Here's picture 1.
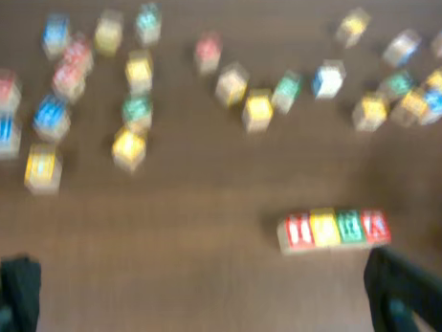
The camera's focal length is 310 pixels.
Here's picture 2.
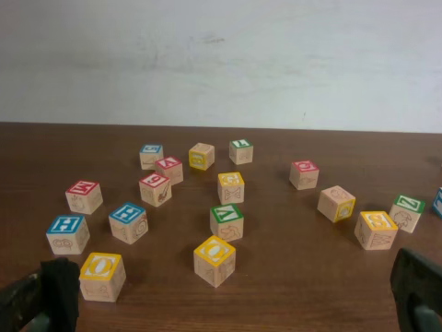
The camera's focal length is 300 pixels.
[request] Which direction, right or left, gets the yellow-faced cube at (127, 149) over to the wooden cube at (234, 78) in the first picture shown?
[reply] right
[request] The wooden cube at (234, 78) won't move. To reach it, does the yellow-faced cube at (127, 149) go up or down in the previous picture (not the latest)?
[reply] up
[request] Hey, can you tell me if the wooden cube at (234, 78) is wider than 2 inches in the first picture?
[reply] No.
